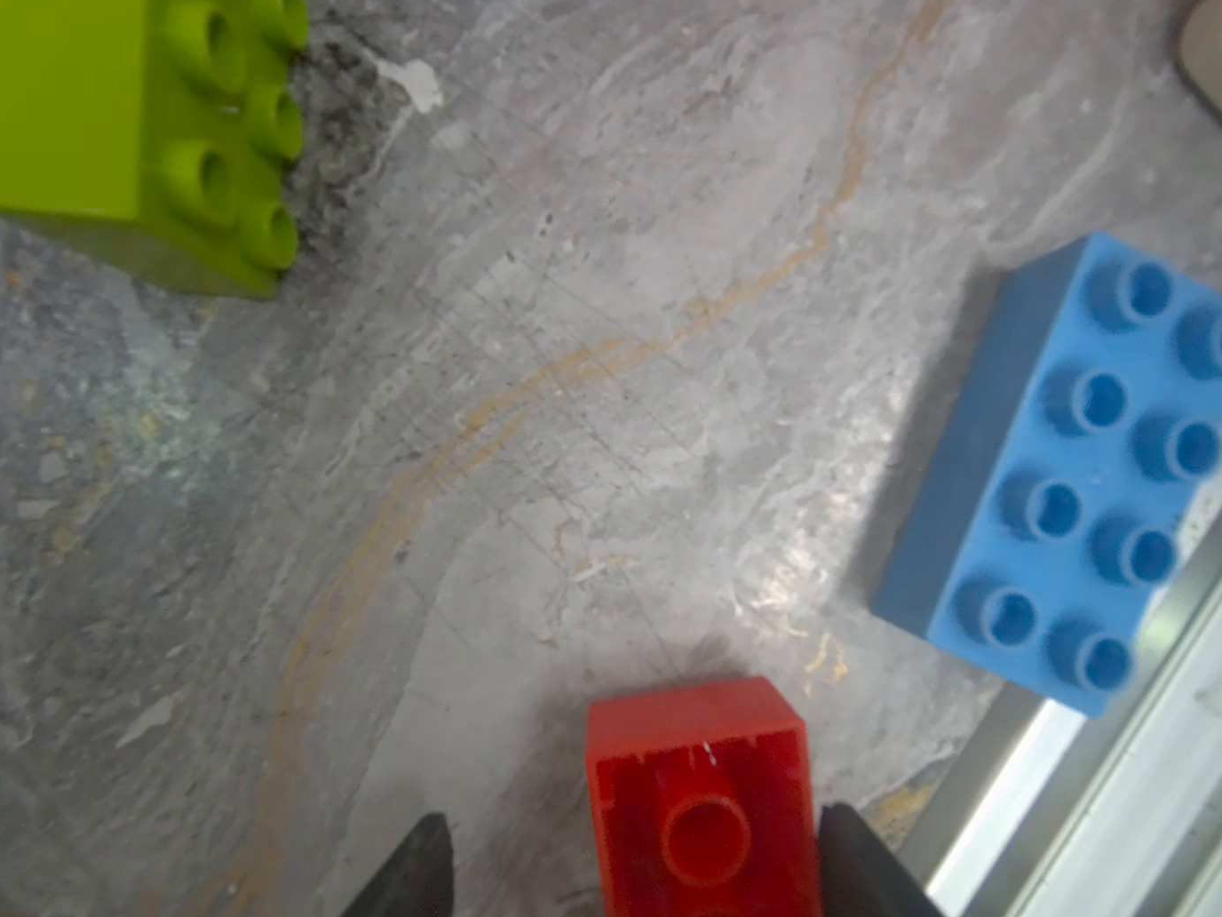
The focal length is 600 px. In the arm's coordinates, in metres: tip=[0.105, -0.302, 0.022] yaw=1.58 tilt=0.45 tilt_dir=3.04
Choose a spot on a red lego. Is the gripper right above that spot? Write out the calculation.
Red lego: pixel (695, 757)
Going straight down, the gripper lands at: (630, 846)
Error right in the image ≈ 0.010 m
Error up in the image ≈ 0.014 m
Image right, in the arm's axes = (cos(yaw), sin(yaw)) = (cos(1.58), sin(1.58)) = (-0.009, 1.000)
Image up, in the arm's axes = (-sin(yaw), cos(yaw)) = (-1.000, -0.009)
Move = error right * image right + error up * image up = 0.010 * (-0.009, 1.000) + 0.014 * (-1.000, -0.009) = (-0.014, 0.010) m
Goal = tip + move = (0.105, -0.302) + (-0.014, 0.010) = (0.091, -0.292) m
Length of the move = sqrt((-0.014)^2 + 0.010^2) = 0.017 m
Lined up (within 0.02 m)? 0.017 < 0.02, so yes
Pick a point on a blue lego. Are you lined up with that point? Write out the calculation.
Blue lego: pixel (1081, 446)
Going straight down, the gripper lands at: (630, 846)
Error right in the image ≈ 0.069 m
Error up in the image ≈ 0.058 m
Image right, in the arm's axes = (cos(yaw), sin(yaw)) = (cos(1.58), sin(1.58)) = (-0.009, 1.000)
Image up, in the arm's axes = (-sin(yaw), cos(yaw)) = (-1.000, -0.009)
Move = error right * image right + error up * image up = 0.069 * (-0.009, 1.000) + 0.058 * (-1.000, -0.009) = (-0.059, 0.068) m
Goal = tip + move = (0.105, -0.302) + (-0.059, 0.068) = (0.046, -0.234) m
Length of the move = sqrt((-0.059)^2 + 0.068^2) = 0.090 m
Lined up (within 0.02 m)? 0.090 >= 0.02, so no
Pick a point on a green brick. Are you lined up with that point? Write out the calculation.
Green brick: pixel (133, 116)
Going straight down, the gripper lands at: (630, 846)
Error right in the image ≈ -0.058 m
Error up in the image ≈ 0.094 m
Image right, in the arm's axes = (cos(yaw), sin(yaw)) = (cos(1.58), sin(1.58)) = (-0.009, 1.000)
Image up, in the arm's axes = (-sin(yaw), cos(yaw)) = (-1.000, -0.009)
Move = error right * image right + error up * image up = -0.058 * (-0.009, 1.000) + 0.094 * (-1.000, -0.009) = (-0.093, -0.059) m
Goal = tip + move = (0.105, -0.302) + (-0.093, -0.059) = (0.012, -0.361) m
Length of the move = sqrt((-0.093)^2 + (-0.059)^2) = 0.110 m
Lined up (within 0.02 m)? 0.110 >= 0.02, so no
